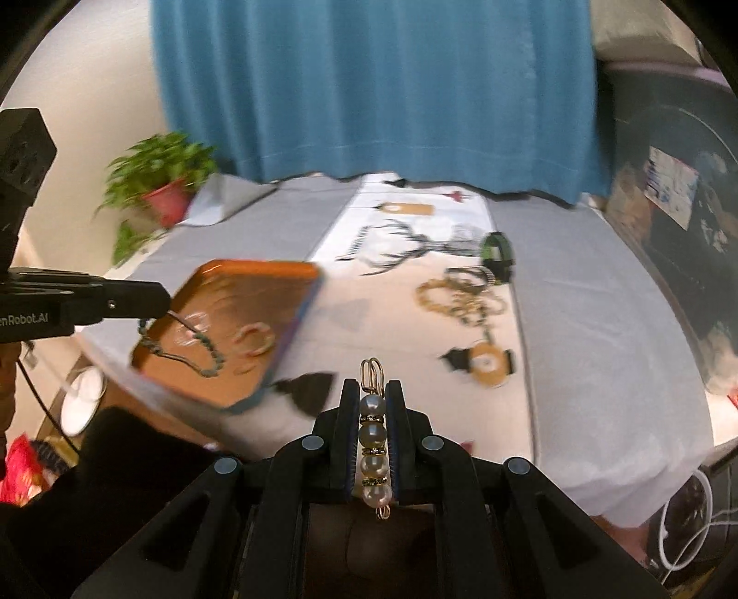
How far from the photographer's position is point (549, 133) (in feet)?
1.530

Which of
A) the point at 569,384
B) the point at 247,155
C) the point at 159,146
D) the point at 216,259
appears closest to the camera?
the point at 569,384

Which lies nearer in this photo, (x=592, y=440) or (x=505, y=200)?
(x=592, y=440)

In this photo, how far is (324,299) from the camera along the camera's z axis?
0.378 meters

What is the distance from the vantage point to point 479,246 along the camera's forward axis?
44.9 centimetres

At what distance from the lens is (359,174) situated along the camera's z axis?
2.381 feet

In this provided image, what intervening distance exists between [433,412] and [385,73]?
0.727 meters

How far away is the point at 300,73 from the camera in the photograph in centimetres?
55.0

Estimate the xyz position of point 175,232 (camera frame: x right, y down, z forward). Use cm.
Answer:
(-56.3, -22.9, 66.1)

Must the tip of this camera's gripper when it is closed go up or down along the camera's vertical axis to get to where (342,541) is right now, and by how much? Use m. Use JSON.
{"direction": "down", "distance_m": 0.148}

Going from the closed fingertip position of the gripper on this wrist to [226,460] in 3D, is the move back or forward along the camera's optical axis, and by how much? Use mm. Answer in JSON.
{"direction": "back", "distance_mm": 62}

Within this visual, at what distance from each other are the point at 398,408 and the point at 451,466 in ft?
0.111

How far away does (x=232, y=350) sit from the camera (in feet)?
1.063

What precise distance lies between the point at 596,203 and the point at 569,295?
1.667 feet

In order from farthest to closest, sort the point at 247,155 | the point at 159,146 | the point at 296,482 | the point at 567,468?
the point at 247,155 > the point at 159,146 > the point at 567,468 > the point at 296,482

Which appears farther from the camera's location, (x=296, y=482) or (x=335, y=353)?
(x=335, y=353)

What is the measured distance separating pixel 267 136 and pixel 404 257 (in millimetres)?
567

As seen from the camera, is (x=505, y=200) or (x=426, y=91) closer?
(x=426, y=91)

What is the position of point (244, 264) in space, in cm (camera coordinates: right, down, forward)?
(-21.8, -8.2, 45.3)

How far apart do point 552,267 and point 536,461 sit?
326 mm

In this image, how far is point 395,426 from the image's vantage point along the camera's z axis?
0.089 metres

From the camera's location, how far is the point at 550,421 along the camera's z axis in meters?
0.220

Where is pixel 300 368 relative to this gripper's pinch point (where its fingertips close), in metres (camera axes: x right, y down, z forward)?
(-0.076, 0.026, 0.168)

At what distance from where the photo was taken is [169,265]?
52.1 cm

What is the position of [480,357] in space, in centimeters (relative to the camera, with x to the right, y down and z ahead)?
(11.9, 5.0, 28.8)

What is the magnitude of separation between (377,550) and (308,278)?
359 millimetres

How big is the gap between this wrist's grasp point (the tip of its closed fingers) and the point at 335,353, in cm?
18.7
